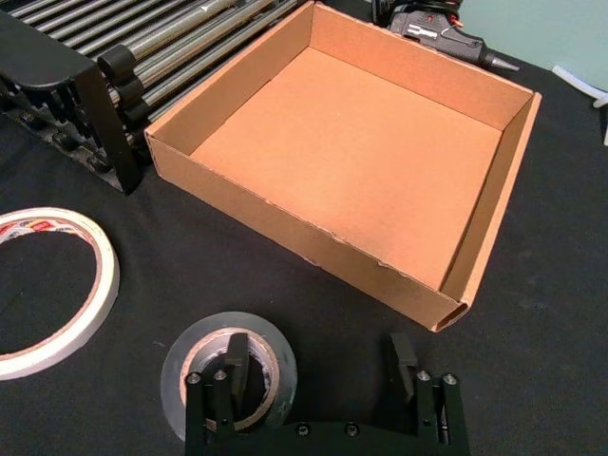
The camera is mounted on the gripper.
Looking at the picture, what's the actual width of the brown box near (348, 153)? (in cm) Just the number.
20.1
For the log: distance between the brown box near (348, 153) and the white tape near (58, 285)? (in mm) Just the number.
200
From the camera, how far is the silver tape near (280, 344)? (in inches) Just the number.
7.1
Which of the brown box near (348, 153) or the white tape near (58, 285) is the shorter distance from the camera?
white tape
